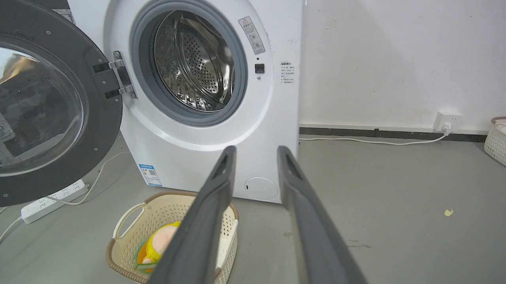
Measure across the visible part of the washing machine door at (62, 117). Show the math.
True size ≈ 43.1 cm
Endpoints: (62, 15), (62, 189)
Size in pixels = 189 - 15 = 174 px
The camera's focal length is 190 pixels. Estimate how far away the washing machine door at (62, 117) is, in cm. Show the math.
Depth = focal length · true size / size in pixels = 190 · 43.1 / 174 = 47.1 cm
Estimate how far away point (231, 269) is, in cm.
52.9
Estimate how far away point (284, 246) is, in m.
0.573
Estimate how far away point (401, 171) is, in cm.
78.9
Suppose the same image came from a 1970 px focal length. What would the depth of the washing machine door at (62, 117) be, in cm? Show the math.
Depth = focal length · true size / size in pixels = 1970 · 43.1 / 174 = 488.0 cm
